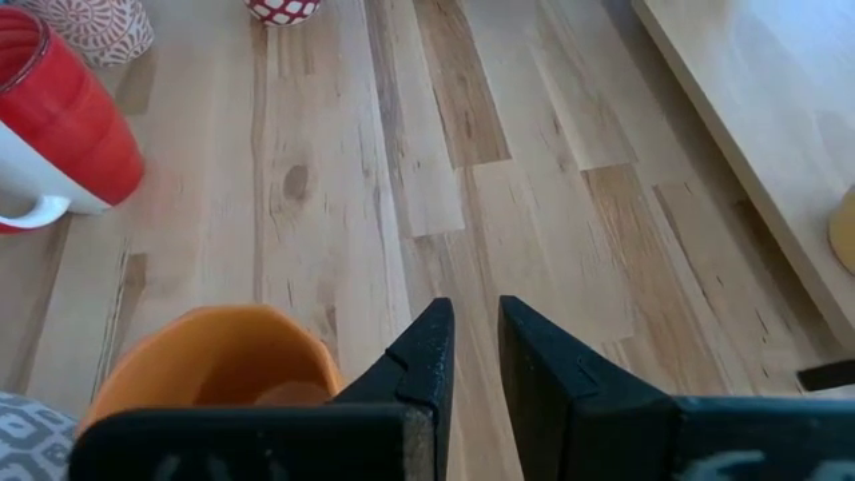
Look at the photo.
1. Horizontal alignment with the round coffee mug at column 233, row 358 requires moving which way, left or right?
left
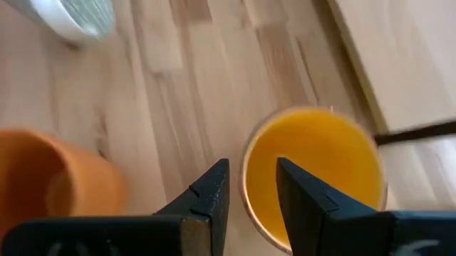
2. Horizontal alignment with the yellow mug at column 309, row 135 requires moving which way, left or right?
right
